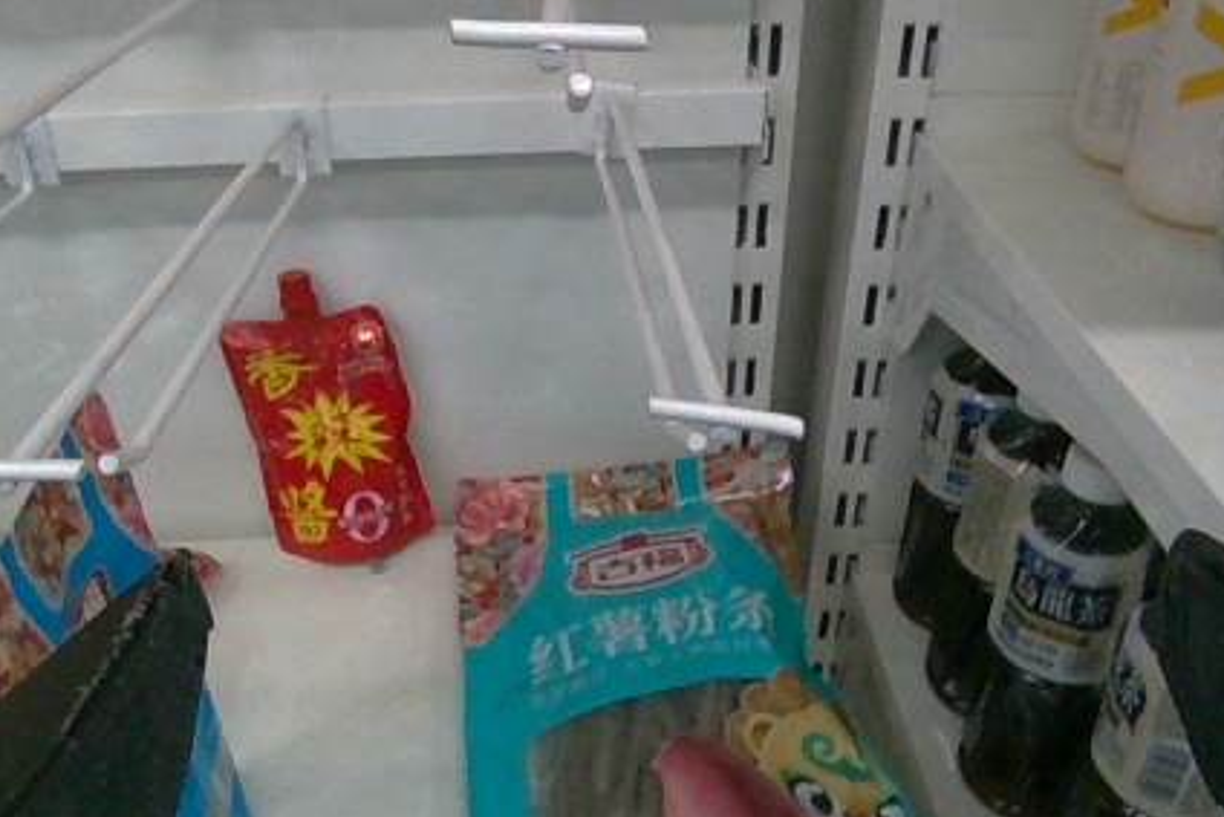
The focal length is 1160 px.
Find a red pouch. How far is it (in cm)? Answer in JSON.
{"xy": [324, 394], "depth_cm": 64.4}
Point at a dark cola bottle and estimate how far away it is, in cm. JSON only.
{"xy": [1069, 593], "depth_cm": 50.7}
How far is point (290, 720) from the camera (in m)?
0.577
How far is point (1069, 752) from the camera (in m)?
0.548
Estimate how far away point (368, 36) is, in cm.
54.8
